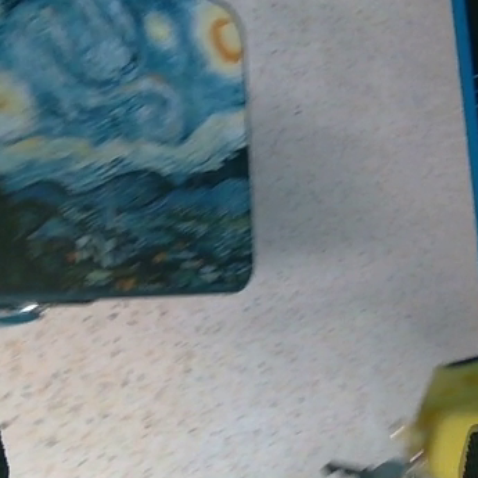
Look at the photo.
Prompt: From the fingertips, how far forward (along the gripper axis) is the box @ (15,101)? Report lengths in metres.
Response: About 0.101 m

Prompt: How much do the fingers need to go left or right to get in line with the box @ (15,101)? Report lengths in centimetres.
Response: 6.7 cm to the left

